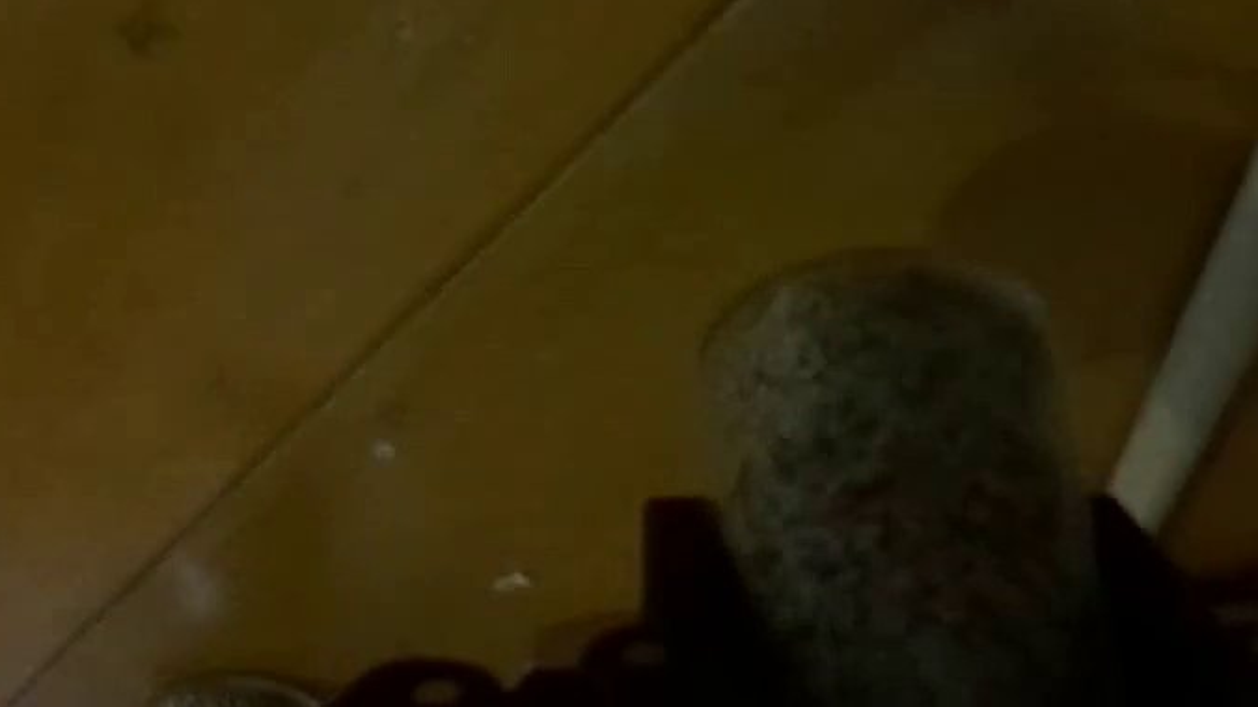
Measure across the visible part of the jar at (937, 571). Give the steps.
Real size ≈ 3.6 cm
Edges: (756, 606), (1091, 543)
Apparent size = √((1091 − 756)² + (606 − 543)²) = 341 px
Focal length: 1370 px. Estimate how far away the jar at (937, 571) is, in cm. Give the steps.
Depth = focal length × real size / apparent size = 1370 × 3.6 / 341 = 14.5 cm
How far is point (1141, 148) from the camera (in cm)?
19.0
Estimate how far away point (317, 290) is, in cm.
20.9
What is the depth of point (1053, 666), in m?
0.13
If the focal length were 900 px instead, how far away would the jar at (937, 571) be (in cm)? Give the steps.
Depth = focal length × real size / apparent size = 900 × 3.6 / 341 = 9.5 cm
